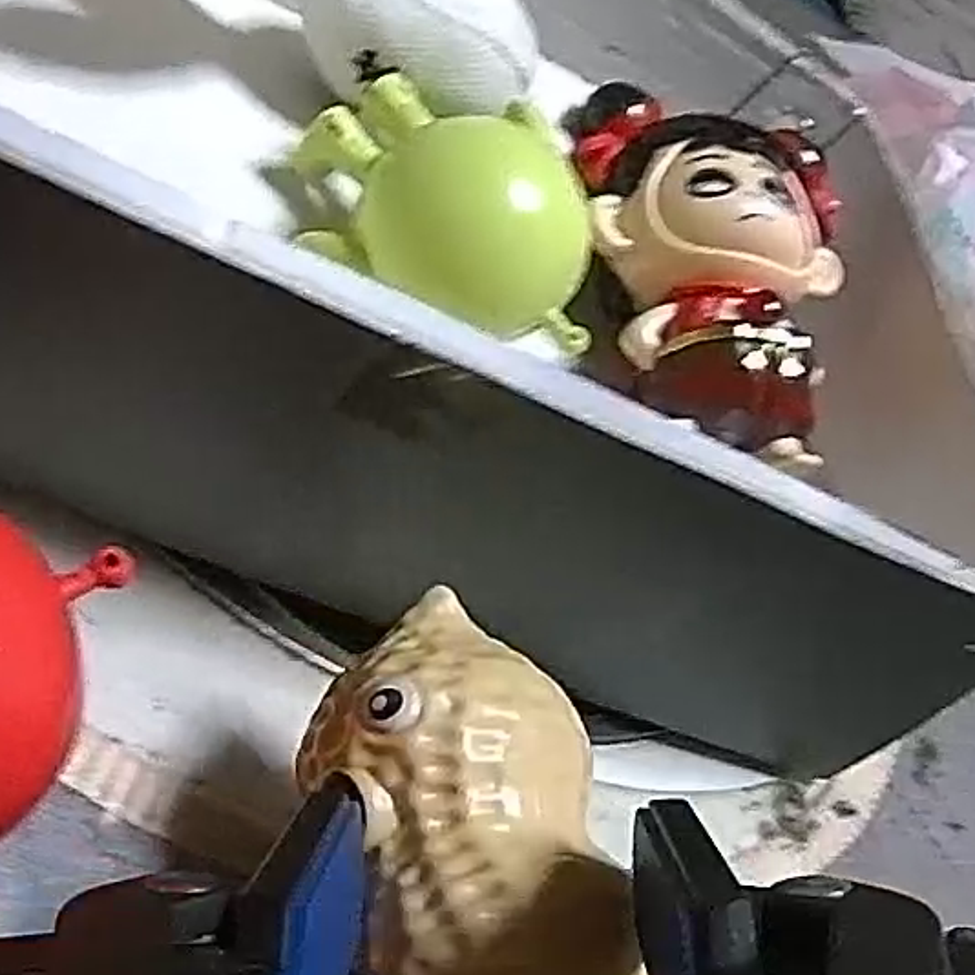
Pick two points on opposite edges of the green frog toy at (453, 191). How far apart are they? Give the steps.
Physical span ≈ 6.8 cm
Endpoints: (309, 124), (589, 254)
Span in pixels = sqrt((589 - 309)^2 + (254 - 124)^2) = 309 px
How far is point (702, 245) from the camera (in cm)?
30.8
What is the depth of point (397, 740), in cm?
16.8
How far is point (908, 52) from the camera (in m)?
1.881
